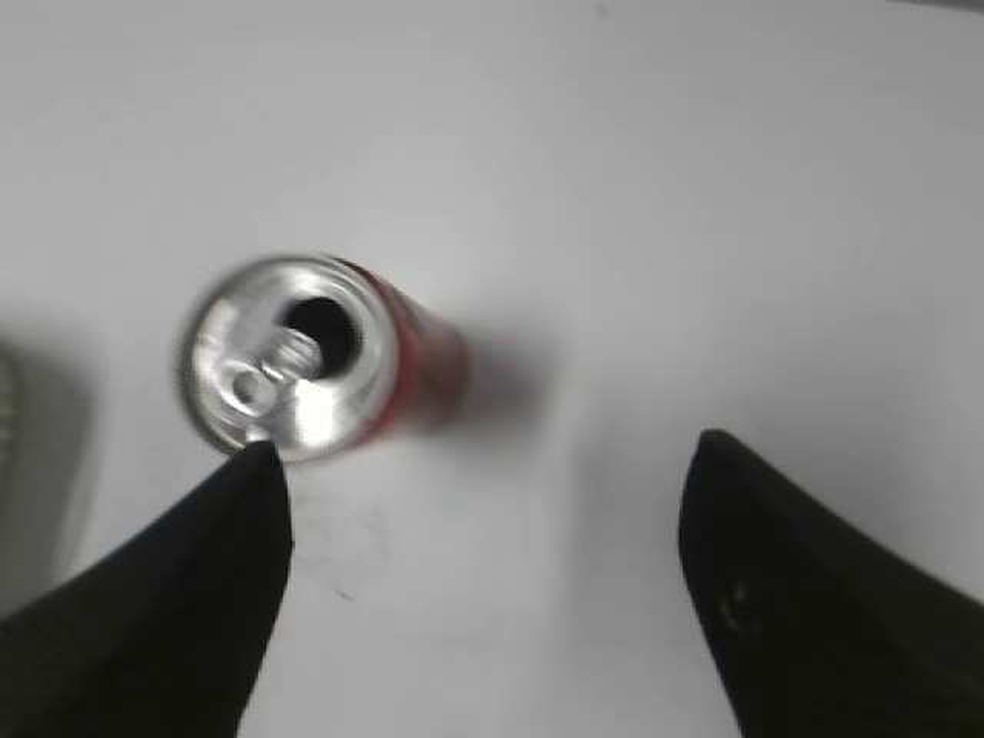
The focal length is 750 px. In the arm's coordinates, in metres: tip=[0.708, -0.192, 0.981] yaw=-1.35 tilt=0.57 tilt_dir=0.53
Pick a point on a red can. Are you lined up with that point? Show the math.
Red can: at (315, 362)
Where the gripper would land: (568, 454)
Offset right in the picture ≈ -0.059 m
Offset up in the picture ≈ 0.030 m
Picture right, in the arm's axes = (cos(yaw), sin(yaw)) = (cos(-1.35), sin(-1.35)) = (0.219, -0.976)
Picture up, in the arm's axes = (-sin(yaw), cos(yaw)) = (0.976, 0.219)
Move = offset right × picture right + offset up × picture up = -0.059 × (0.219, -0.976) + 0.030 × (0.976, 0.219) = (0.016, 0.064) m
New position = tip + move = (0.708, -0.192) + (0.016, 0.064) = (0.724, -0.128) m
Length of the move = √(0.016² + 0.064²) = 0.066 m
Lined up (within 0.02 m)? 0.066 ≥ 0.02, so no
